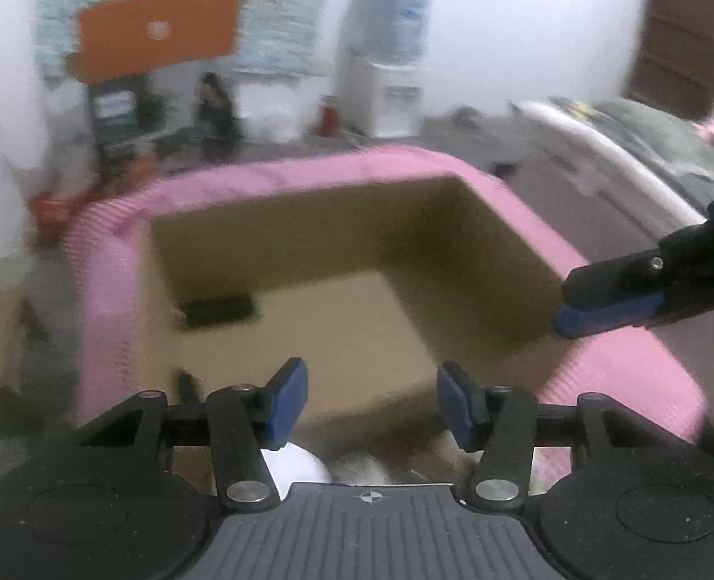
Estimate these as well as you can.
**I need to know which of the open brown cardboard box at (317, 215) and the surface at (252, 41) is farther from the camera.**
The surface at (252, 41)

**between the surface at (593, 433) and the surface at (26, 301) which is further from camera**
The surface at (26, 301)

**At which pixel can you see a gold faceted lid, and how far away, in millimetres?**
There isn't a gold faceted lid in this view.

